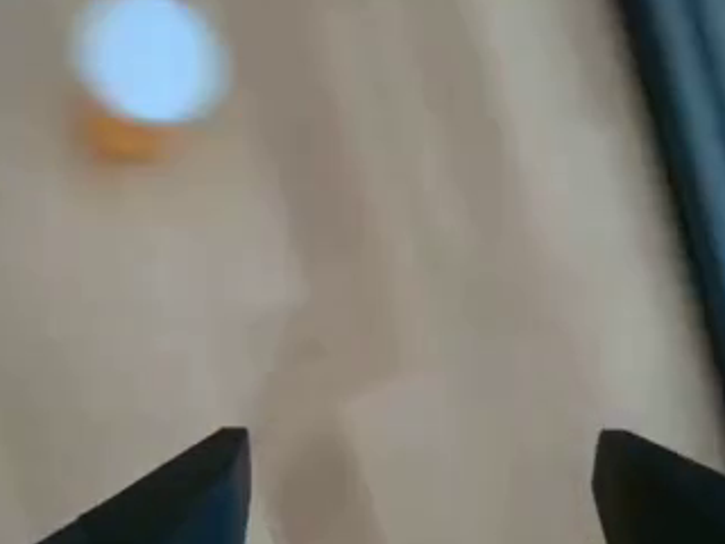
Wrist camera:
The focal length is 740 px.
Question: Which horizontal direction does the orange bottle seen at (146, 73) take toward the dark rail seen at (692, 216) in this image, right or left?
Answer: right

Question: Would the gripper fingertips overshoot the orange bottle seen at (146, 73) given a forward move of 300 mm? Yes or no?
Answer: Yes

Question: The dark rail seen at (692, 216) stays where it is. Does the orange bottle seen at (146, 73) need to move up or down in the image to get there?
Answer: down

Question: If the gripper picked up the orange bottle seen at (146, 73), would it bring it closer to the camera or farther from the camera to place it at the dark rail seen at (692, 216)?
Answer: farther

